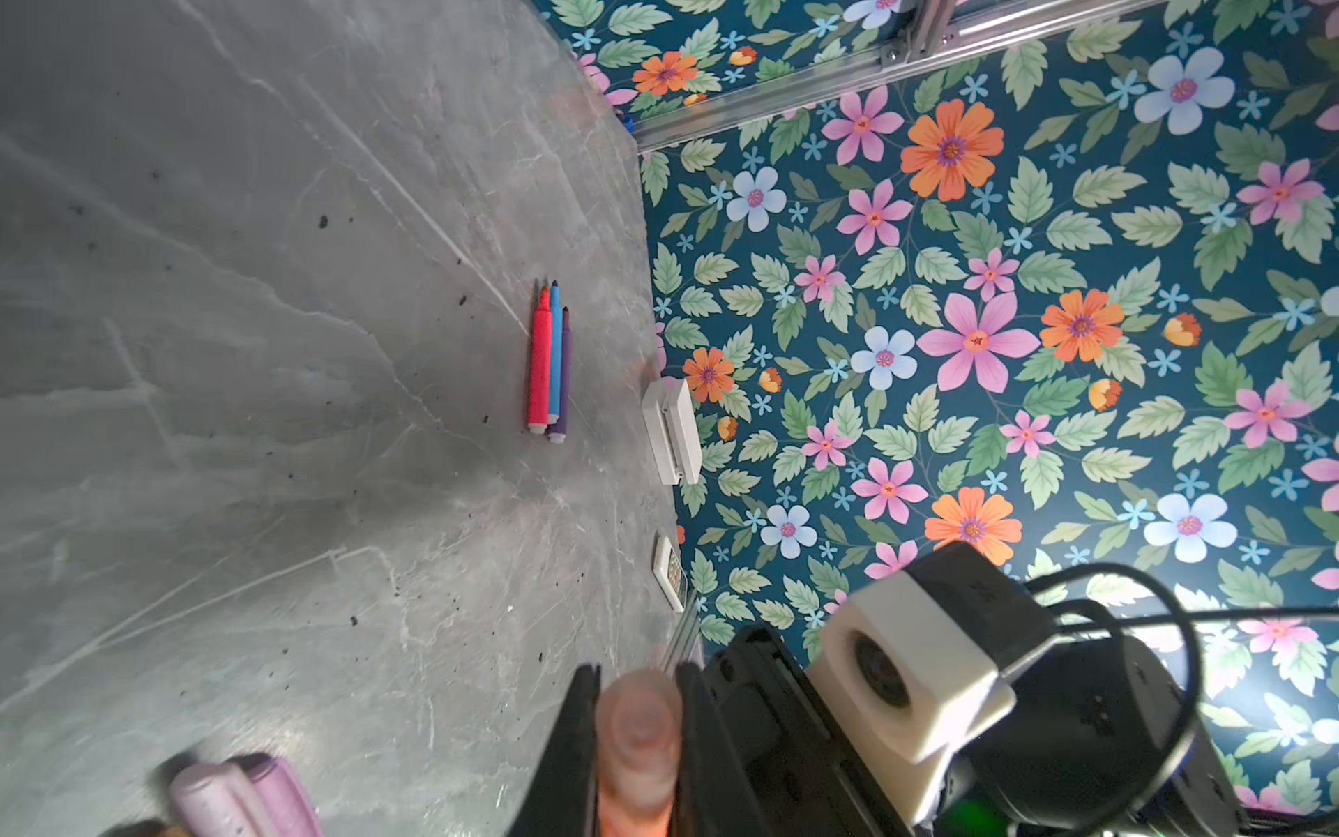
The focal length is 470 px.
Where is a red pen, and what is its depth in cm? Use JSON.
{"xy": [541, 333], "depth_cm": 39.4}
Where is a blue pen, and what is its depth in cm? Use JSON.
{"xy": [555, 376], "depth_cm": 40.2}
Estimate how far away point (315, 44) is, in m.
0.231
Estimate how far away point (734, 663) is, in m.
0.189
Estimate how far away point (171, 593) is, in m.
0.165
